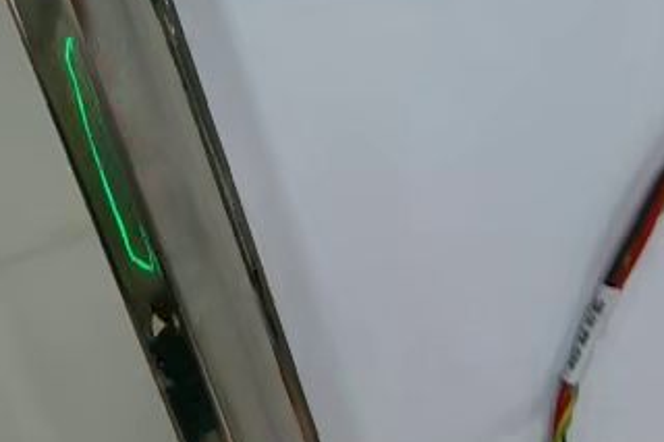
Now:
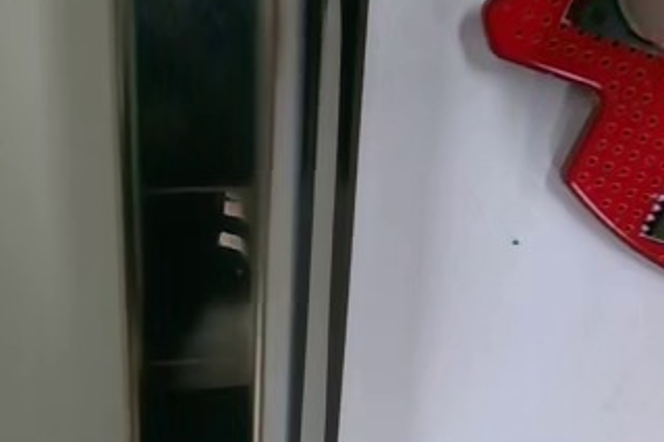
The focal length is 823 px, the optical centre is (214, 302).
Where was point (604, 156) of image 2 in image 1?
out of view
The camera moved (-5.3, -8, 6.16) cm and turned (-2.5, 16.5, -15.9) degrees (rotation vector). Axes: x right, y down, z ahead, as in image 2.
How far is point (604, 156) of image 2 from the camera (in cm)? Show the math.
Match in image 1: out of view, so can't triangulate
Estimated depth ≈ 9.0 cm
